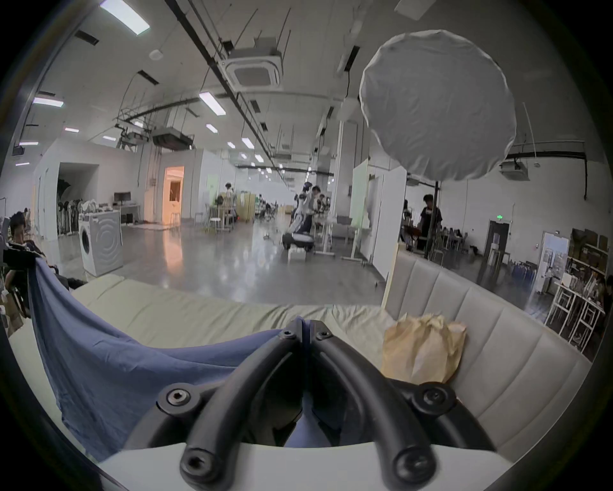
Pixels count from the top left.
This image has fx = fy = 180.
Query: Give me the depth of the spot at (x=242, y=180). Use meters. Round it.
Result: 6.81
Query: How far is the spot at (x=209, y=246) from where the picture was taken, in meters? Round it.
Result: 3.65
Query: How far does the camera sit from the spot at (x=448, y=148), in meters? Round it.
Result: 0.64
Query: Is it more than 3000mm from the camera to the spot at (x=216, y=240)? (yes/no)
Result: Yes
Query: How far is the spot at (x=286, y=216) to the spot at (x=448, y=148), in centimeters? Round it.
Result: 647
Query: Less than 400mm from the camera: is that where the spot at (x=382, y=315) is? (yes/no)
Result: No
